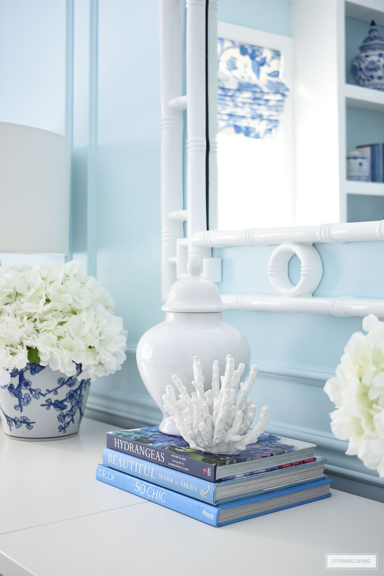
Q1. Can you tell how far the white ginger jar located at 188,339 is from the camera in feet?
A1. 4.6

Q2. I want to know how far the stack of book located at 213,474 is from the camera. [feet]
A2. 4.0

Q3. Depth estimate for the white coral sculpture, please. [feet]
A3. 4.2

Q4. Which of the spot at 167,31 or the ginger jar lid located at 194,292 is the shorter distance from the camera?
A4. ginger jar lid located at 194,292

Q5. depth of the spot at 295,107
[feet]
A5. 4.9

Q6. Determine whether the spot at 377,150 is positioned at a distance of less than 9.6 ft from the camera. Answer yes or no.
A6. yes

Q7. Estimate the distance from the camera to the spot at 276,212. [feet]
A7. 5.0

